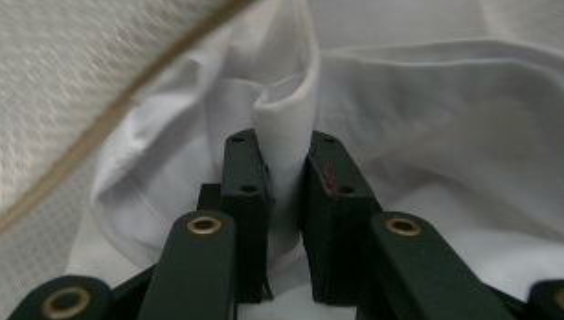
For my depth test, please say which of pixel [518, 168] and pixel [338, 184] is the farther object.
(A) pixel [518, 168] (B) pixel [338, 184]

A

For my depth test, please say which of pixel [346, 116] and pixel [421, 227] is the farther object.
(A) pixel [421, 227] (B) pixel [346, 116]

B

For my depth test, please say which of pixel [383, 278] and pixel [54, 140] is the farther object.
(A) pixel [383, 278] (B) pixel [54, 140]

B

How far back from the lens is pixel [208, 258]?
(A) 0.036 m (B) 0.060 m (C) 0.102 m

B

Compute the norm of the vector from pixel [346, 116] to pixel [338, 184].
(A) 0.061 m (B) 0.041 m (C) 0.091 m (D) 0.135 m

A

